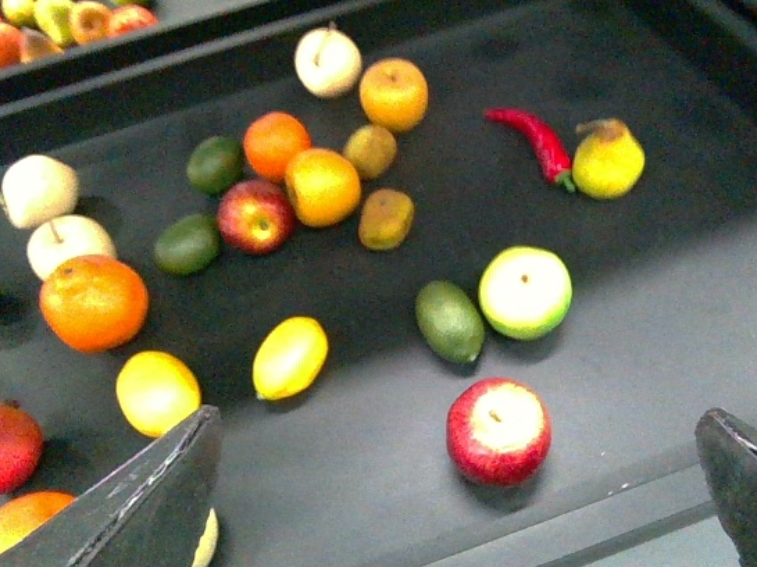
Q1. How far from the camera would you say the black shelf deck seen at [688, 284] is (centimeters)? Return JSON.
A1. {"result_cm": 53.9}

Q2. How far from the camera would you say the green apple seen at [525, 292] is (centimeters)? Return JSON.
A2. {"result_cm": 49.7}

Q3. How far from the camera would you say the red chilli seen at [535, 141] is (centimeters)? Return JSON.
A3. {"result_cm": 64.9}

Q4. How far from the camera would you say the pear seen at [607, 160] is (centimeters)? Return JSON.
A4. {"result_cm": 58.2}

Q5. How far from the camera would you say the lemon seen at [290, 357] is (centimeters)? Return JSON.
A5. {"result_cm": 50.4}

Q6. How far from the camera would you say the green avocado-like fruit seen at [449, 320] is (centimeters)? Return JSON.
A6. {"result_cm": 50.1}

